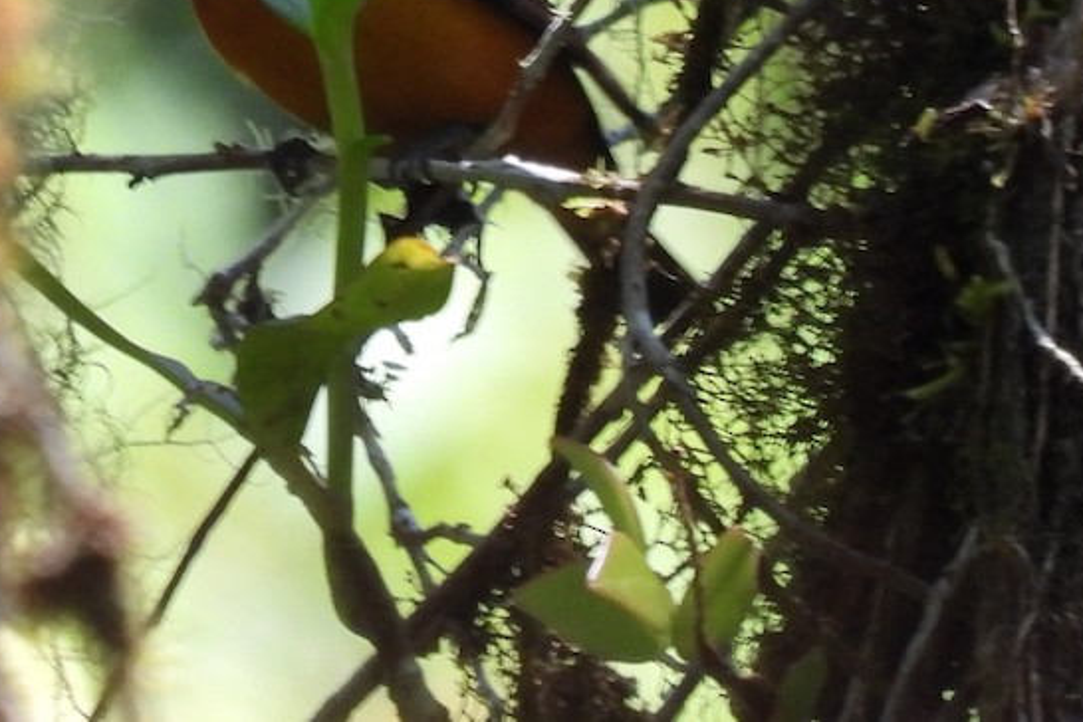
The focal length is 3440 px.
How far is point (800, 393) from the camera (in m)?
0.563
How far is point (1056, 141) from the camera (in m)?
0.508
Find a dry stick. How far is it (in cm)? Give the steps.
Pixel: (443, 175)
Endpoints: (34, 155), (843, 223)
Size in the image = √((843 − 34)² + (223 − 155)²) = 812 px
Real size ≈ 13.1 cm
Depth = focal length × real size ÷ size in the image = 3440 × 13.1 ÷ 812 = 55.5 cm
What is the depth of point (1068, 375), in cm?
50.1
